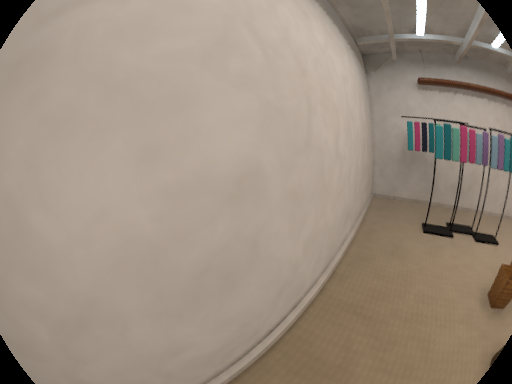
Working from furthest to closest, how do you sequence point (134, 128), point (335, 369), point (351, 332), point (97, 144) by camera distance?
point (351, 332) → point (335, 369) → point (134, 128) → point (97, 144)

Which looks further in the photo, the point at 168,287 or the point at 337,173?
the point at 337,173

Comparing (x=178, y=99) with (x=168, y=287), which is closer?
(x=178, y=99)

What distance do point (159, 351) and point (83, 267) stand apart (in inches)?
20.93

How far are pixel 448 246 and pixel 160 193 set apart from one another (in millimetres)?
3626

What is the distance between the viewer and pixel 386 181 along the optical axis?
12.428ft

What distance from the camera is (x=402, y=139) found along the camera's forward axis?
3.203m

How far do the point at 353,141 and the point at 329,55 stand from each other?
3.860ft

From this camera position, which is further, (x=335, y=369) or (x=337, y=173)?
(x=337, y=173)

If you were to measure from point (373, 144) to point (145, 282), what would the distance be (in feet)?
16.604

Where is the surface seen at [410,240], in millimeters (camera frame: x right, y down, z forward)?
(2497, 784, 2002)

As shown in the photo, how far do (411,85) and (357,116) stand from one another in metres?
2.691

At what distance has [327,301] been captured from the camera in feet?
4.716

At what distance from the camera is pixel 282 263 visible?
107.2cm

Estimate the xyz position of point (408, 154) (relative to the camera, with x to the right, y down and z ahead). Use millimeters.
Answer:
(3818, -939, 3184)

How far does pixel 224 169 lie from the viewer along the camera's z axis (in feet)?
2.179

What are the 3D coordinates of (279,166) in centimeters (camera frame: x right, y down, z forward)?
(12.3, -13.4, 91.2)

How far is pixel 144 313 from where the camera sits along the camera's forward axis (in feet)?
1.484

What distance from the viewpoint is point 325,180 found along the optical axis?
4.613 ft

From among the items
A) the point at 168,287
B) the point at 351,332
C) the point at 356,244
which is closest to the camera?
the point at 168,287

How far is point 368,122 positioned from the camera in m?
3.172

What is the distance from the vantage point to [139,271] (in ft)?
1.479

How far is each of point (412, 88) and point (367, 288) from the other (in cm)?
459.1
